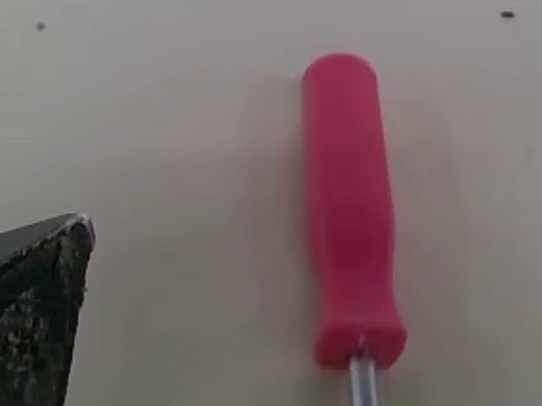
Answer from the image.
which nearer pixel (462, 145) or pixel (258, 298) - pixel (258, 298)
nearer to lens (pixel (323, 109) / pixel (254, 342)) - pixel (254, 342)
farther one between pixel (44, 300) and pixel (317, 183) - pixel (317, 183)
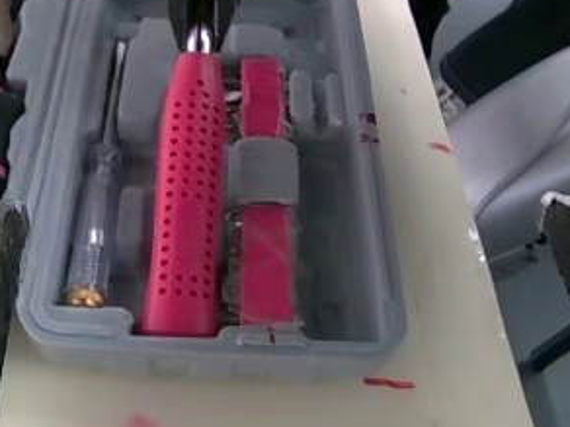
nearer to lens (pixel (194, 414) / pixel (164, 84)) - pixel (194, 414)
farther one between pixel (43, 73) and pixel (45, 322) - pixel (43, 73)
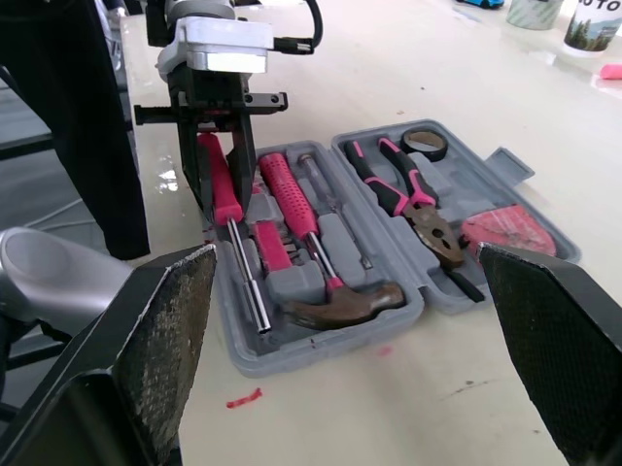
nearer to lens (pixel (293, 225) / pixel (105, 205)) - pixel (293, 225)
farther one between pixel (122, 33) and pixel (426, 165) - pixel (122, 33)
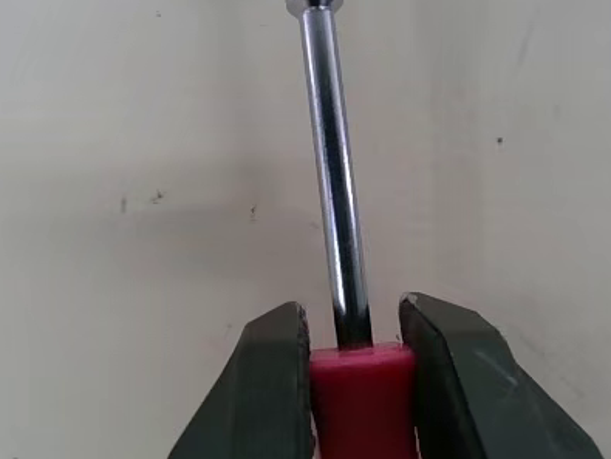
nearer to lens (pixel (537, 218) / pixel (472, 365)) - pixel (472, 365)
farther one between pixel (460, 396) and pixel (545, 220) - pixel (545, 220)
